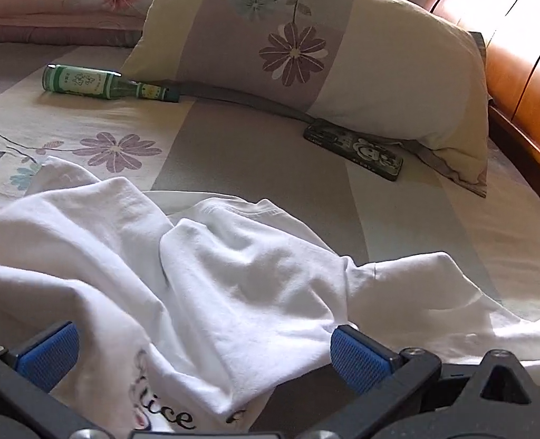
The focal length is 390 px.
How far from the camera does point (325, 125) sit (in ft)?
2.11

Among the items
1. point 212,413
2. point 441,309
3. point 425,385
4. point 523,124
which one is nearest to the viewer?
point 425,385

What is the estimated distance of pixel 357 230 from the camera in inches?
17.53

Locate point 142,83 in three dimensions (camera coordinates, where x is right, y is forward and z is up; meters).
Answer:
(-0.206, 0.604, 0.229)

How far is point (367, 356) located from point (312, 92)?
568mm

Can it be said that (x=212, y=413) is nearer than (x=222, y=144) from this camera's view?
Yes

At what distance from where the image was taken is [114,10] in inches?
29.65

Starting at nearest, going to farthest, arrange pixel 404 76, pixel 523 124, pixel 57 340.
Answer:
pixel 57 340 → pixel 404 76 → pixel 523 124

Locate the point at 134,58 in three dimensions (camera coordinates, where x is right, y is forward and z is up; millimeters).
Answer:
(-232, 630, 289)

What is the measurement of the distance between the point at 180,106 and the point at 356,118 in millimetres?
291

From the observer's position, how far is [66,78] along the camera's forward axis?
570 mm

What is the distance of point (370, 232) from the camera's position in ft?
1.47

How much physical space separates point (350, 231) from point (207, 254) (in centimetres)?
20.8

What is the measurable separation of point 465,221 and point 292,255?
1.157ft

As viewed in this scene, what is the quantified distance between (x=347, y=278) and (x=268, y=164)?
24.8cm

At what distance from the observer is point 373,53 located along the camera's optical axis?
598 mm

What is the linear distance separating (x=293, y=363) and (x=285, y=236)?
5.25 inches

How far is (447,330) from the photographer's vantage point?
33.9cm

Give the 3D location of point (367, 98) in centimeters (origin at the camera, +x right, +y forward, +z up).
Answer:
(16.4, 61.2, 19.5)

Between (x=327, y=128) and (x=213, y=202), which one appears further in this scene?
(x=327, y=128)

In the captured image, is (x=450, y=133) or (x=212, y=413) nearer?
(x=212, y=413)

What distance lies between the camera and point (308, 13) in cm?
59.3

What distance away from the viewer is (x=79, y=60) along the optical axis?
733 mm
